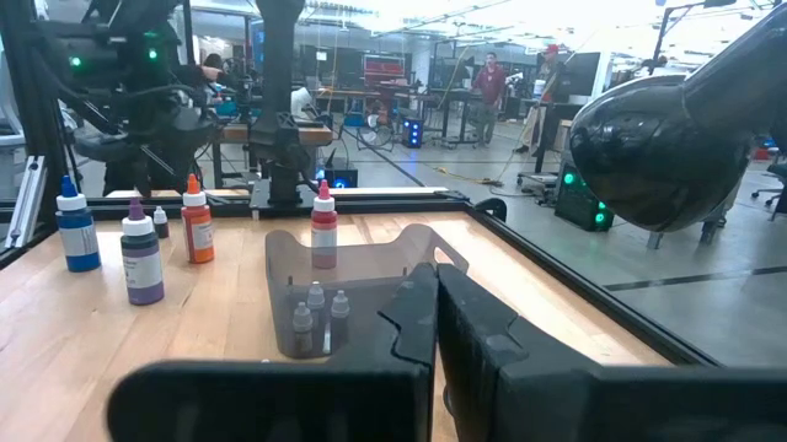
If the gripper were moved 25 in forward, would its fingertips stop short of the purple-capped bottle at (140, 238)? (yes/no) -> no
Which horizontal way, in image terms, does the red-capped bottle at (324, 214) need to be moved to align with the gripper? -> right
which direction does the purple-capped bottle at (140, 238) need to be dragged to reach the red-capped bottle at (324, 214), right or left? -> right
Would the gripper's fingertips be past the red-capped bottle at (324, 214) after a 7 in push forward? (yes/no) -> no
